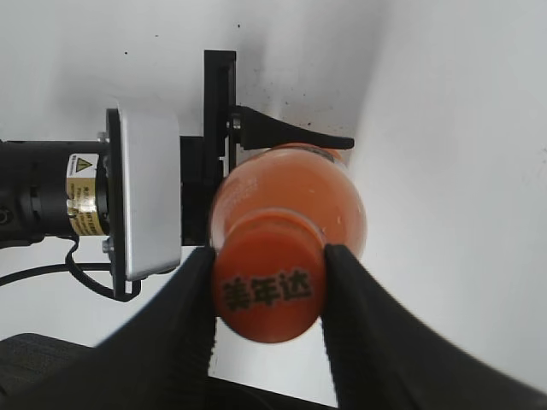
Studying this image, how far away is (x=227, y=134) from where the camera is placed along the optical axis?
0.226 metres

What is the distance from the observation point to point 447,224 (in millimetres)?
329

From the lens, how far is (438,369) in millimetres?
65

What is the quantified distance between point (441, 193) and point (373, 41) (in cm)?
12.6

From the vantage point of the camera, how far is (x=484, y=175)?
1.038ft

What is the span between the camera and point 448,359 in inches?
2.68

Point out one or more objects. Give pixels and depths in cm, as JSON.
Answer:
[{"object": "bottle", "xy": [333, 206], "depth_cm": 13.7}, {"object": "cap", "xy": [269, 286], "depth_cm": 9.7}]

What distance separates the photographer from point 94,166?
213mm

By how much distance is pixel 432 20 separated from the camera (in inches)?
11.72

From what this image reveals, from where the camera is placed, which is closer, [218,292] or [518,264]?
[218,292]

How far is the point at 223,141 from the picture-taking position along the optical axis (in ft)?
0.738

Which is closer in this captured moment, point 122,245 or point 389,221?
point 122,245

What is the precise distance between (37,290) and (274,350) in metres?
0.221

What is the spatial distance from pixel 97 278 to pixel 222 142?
0.214 m

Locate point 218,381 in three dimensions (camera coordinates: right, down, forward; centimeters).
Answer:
(-5.0, 16.9, 37.0)

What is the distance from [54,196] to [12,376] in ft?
0.809

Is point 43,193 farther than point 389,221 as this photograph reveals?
No

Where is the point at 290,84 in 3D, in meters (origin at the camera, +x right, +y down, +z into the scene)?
(0.011, -0.080, 0.321)
